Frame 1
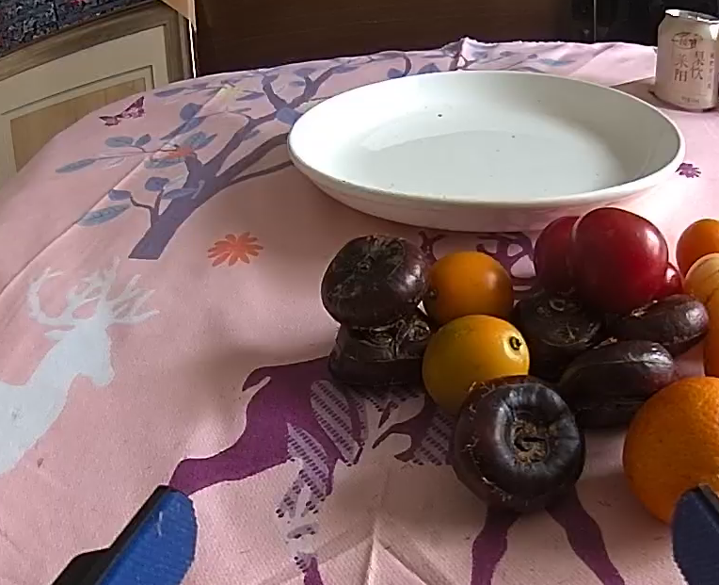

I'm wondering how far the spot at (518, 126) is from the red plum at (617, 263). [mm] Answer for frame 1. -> About 257 millimetres.
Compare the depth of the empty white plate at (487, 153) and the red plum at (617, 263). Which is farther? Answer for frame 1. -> The empty white plate.
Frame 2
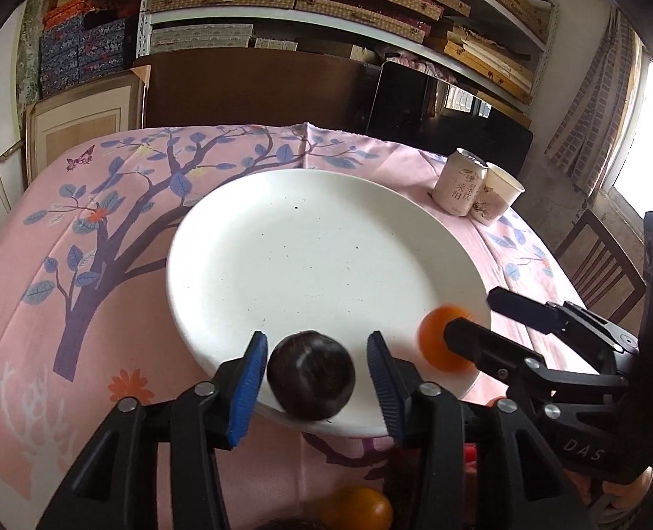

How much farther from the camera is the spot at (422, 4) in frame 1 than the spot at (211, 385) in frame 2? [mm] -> 1060 millimetres.
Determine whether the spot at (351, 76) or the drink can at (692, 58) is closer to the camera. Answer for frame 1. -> The drink can at (692, 58).
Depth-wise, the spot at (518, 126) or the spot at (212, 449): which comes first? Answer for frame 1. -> The spot at (212, 449).
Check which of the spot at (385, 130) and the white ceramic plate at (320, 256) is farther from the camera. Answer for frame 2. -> The spot at (385, 130).
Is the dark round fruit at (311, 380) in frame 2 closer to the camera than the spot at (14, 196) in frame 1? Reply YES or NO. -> YES.
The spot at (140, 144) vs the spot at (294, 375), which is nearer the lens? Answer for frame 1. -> The spot at (294, 375).
